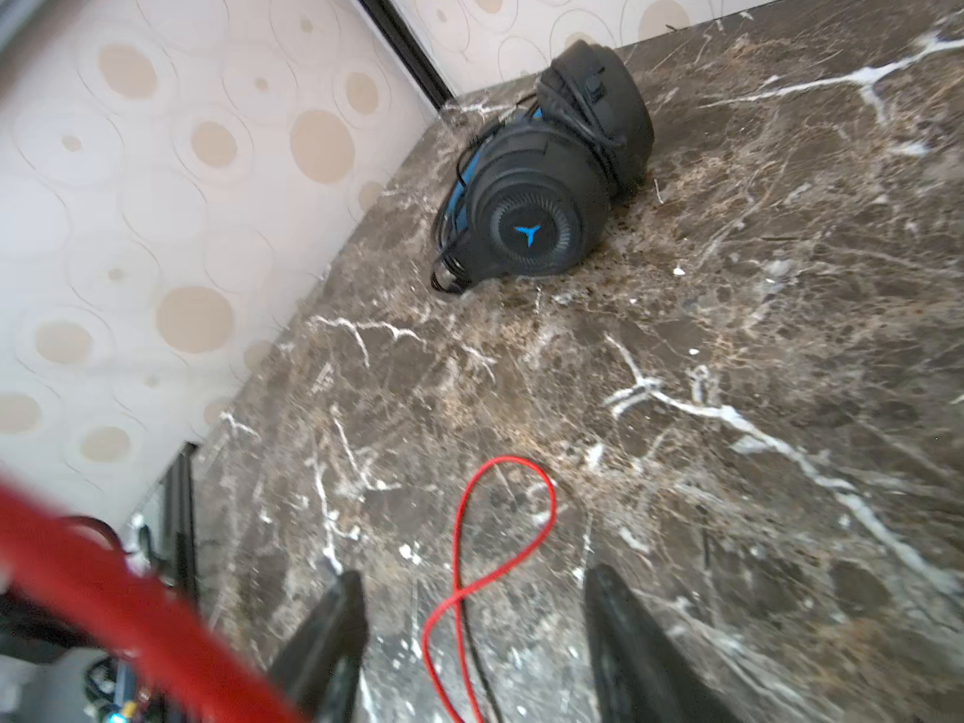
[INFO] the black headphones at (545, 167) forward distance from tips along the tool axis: 21.1 cm
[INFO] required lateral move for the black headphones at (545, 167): Right
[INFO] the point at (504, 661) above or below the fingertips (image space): Below
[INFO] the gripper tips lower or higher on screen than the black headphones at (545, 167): Lower
